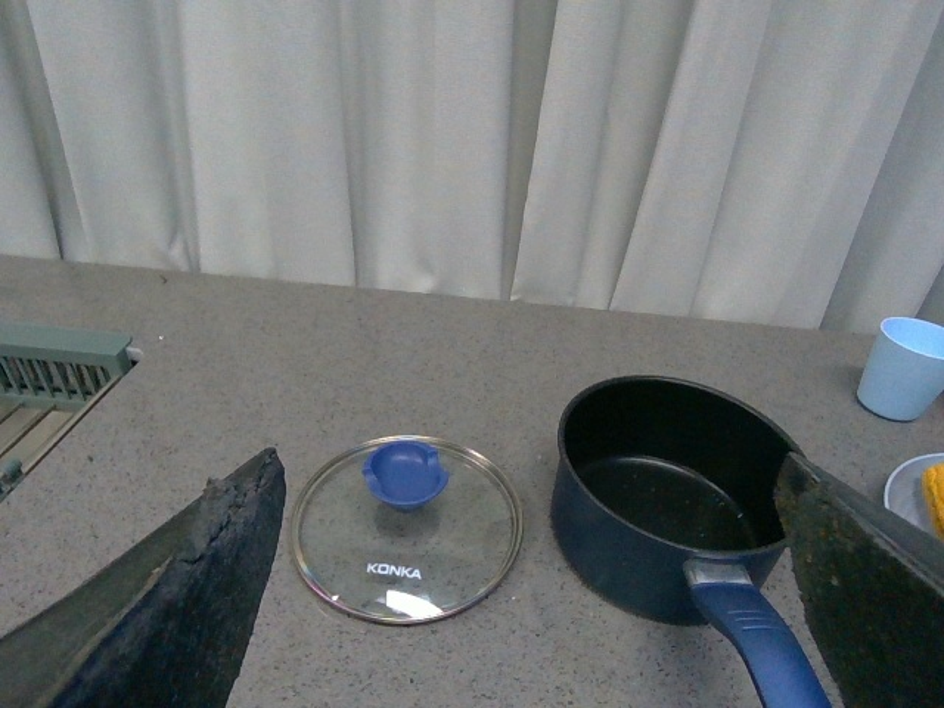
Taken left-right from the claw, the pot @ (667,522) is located 14.0 cm to the right.
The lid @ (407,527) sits 35.1 cm from the gripper's fingertips.
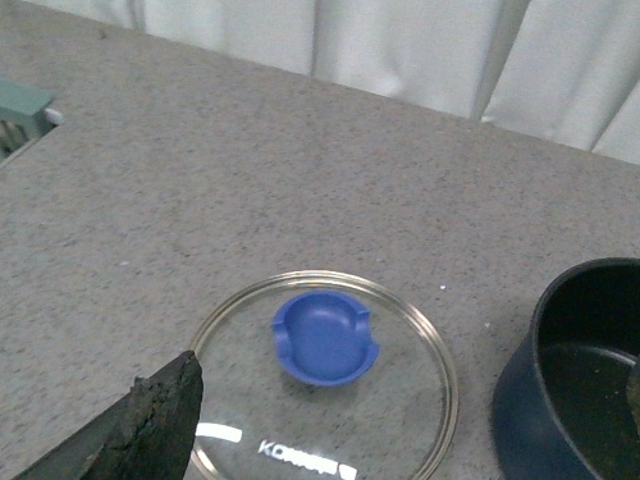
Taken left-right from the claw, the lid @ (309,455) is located 4.0 cm to the left.
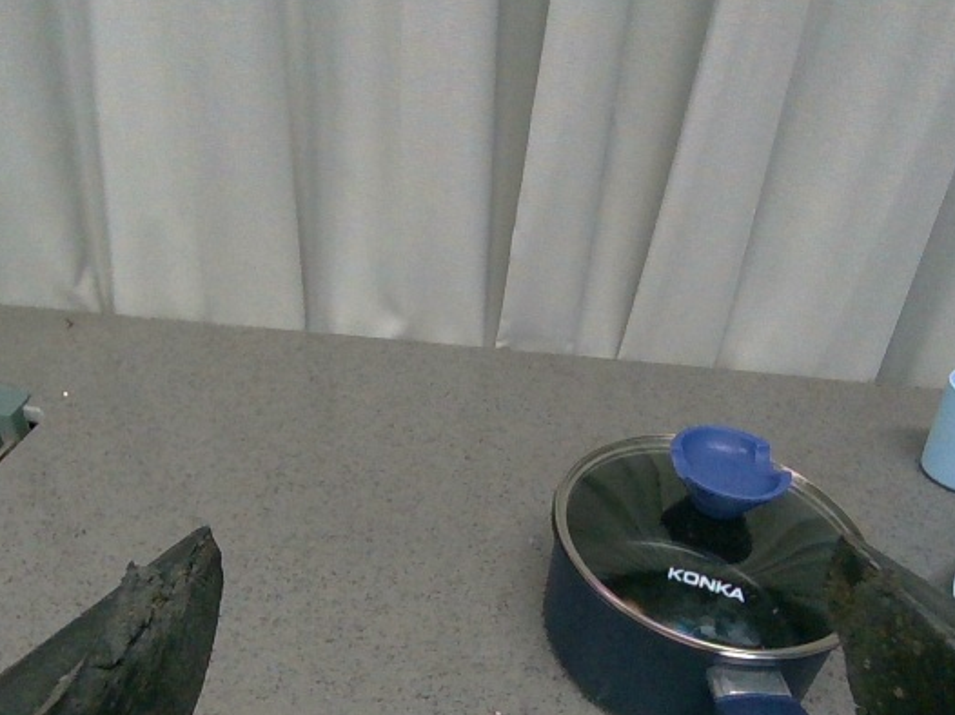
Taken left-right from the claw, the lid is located 13.1 cm to the right.
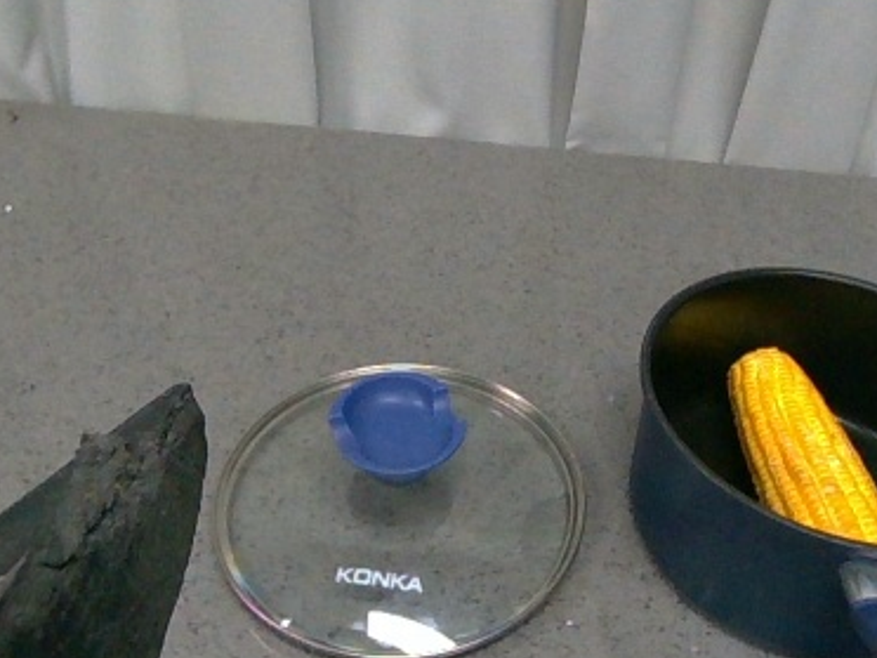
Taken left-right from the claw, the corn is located 11.8 cm to the right.
